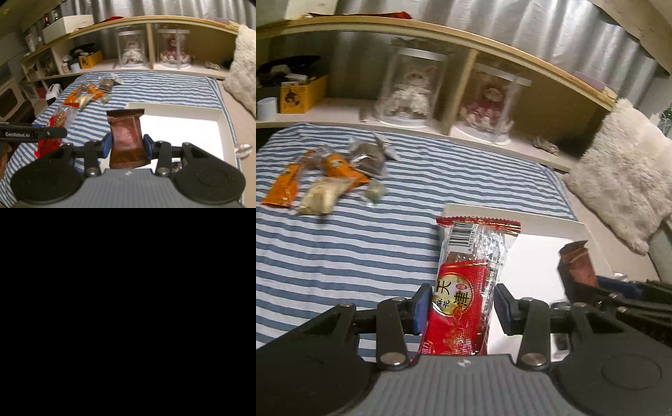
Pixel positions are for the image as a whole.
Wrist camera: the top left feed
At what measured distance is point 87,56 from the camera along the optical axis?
29.76 inches

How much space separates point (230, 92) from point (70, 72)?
1.06m

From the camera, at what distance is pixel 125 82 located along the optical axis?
0.57 m

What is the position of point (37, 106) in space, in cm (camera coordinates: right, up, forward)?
(-101.0, -1.3, 105.9)

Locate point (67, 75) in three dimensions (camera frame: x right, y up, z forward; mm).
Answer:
(-463, 220, 818)

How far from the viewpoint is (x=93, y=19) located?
78.1cm

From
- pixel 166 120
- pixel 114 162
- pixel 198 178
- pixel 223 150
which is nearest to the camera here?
pixel 198 178

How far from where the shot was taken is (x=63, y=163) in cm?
5.6

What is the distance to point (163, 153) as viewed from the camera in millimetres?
74

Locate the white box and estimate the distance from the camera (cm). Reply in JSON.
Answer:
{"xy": [221, 118], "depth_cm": 29.4}

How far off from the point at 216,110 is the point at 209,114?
26 millimetres

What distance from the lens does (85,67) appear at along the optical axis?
808mm

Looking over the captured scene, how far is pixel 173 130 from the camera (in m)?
0.34

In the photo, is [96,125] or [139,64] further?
[139,64]

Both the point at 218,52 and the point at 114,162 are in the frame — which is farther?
the point at 218,52

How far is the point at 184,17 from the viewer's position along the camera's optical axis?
1.271 feet

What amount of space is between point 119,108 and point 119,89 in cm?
11.9

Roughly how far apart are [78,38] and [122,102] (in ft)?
2.83
